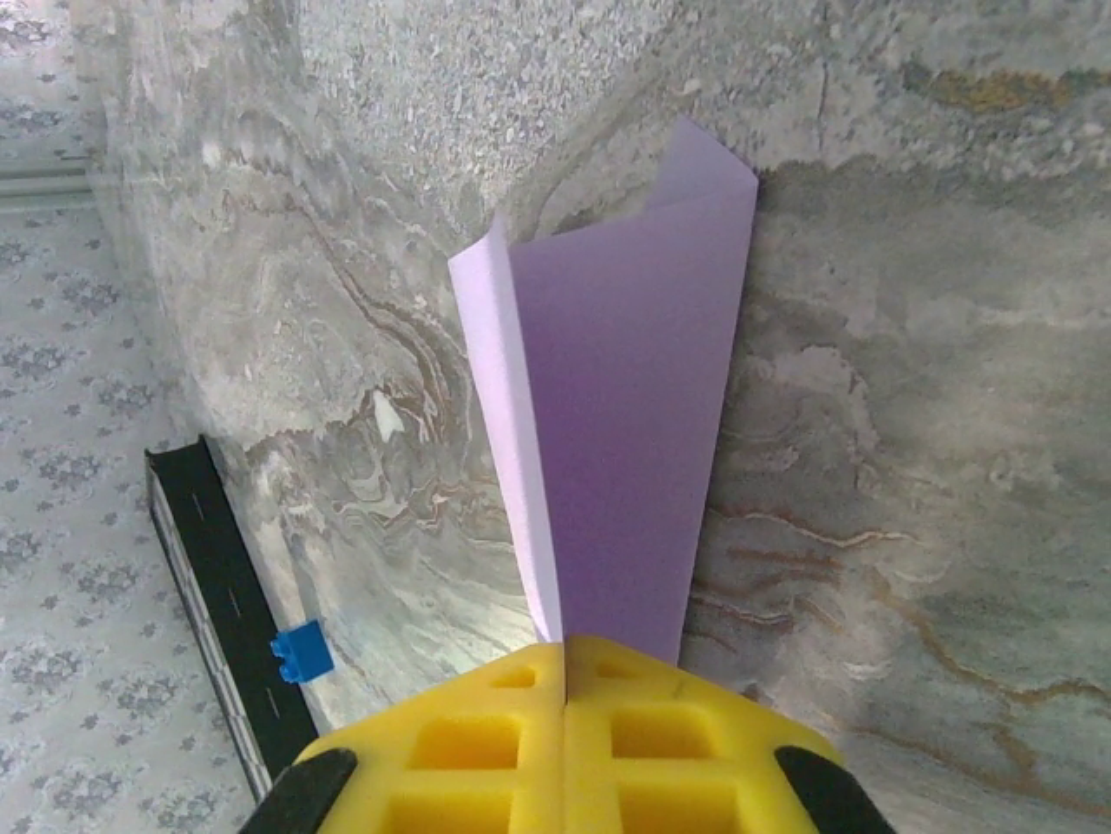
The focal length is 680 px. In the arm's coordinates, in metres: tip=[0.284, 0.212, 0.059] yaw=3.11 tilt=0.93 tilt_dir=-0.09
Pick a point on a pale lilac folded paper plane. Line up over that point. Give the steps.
Pale lilac folded paper plane: pixel (625, 400)
Going straight down, the gripper lands at: (766, 561)
Error right in the picture ≈ -0.021 m
Error up in the picture ≈ 0.027 m
Picture right, in the arm's axes = (cos(yaw), sin(yaw)) = (cos(3.11), sin(3.11)) = (-1.000, 0.032)
Picture up, in the arm's axes = (-sin(yaw), cos(yaw)) = (-0.032, -1.000)
Move = error right × picture right + error up × picture up = -0.021 × (-1.000, 0.032) + 0.027 × (-0.032, -1.000) = (0.020, -0.028) m
Target = tip + move = (0.284, 0.212) + (0.020, -0.028) = (0.304, 0.184) m
Length of the move = √(0.020² + (-0.028)²) = 0.034 m
Lined up before the move (within 0.02 m)? 0.034 ≥ 0.02, so no
